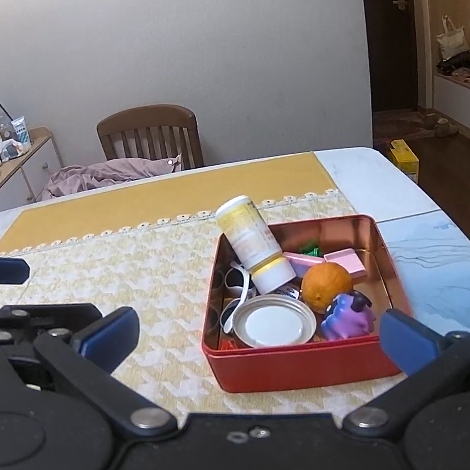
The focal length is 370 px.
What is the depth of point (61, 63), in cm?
115.0
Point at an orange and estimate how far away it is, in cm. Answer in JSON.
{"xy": [325, 281], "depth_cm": 35.0}
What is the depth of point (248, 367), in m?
0.296
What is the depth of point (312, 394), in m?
0.308
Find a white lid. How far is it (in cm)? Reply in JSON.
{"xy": [278, 272], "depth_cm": 38.4}
